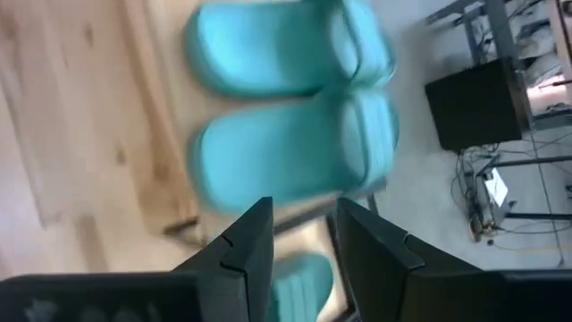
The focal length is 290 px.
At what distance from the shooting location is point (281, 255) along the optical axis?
0.447m

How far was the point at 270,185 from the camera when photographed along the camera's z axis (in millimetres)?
240

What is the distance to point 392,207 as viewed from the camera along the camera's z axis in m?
2.021

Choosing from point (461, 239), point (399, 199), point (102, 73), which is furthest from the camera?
point (461, 239)

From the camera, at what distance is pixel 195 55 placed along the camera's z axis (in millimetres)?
226

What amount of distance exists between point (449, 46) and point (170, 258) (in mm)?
3284

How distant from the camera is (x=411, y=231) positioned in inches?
83.07

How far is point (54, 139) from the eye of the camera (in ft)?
0.999

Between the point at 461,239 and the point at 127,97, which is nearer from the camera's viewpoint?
the point at 127,97

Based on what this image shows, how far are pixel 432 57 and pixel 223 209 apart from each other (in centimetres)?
293.6

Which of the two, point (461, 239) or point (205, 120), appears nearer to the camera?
point (205, 120)

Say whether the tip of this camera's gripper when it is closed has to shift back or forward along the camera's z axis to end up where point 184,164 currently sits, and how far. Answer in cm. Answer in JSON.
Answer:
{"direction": "forward", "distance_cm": 12.3}

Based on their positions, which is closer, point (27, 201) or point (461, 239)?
point (27, 201)

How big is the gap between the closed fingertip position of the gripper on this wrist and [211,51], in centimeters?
16.3

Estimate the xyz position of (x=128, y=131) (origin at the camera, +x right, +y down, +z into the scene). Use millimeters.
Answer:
(-187, -33, 347)

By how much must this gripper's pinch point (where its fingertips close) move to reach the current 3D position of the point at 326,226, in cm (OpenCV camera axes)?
(6.2, 9.9, 39.7)

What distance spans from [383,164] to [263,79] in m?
0.142

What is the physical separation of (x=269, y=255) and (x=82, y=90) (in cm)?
34.0

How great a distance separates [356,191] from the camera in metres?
0.277

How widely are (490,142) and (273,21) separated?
8.284 feet

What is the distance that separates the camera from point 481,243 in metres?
2.691

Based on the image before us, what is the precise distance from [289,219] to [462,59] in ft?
11.259

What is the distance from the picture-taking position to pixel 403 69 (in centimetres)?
232.9

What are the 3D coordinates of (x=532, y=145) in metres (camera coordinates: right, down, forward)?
(2.257, -0.125, 2.634)

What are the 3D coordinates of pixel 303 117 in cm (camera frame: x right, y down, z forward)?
(1.7, -3.9, 27.3)

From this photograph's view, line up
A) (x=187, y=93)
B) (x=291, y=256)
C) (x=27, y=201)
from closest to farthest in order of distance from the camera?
(x=187, y=93), (x=27, y=201), (x=291, y=256)

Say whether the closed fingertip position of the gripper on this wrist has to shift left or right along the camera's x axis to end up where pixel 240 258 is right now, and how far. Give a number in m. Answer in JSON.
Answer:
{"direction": "left", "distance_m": 0.020}
